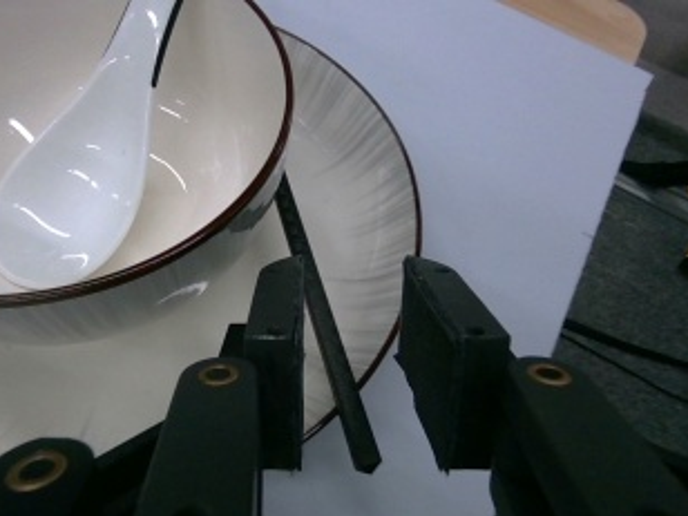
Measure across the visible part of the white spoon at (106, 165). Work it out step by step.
Real size ≈ 3.4 cm
Edges: (51, 124), (141, 191)
Apparent size = √((141 - 51)² + (191 - 124)²) = 112 px
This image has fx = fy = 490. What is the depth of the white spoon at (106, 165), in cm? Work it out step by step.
Distance from the camera = focal length · real size / apparent size = 490 · 3.4 / 112 = 14.9 cm
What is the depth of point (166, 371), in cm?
14.6
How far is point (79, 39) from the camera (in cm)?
14.4
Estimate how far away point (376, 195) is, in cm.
17.0
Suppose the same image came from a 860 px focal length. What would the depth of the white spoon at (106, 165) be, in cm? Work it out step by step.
Distance from the camera = focal length · real size / apparent size = 860 · 3.4 / 112 = 26.1 cm
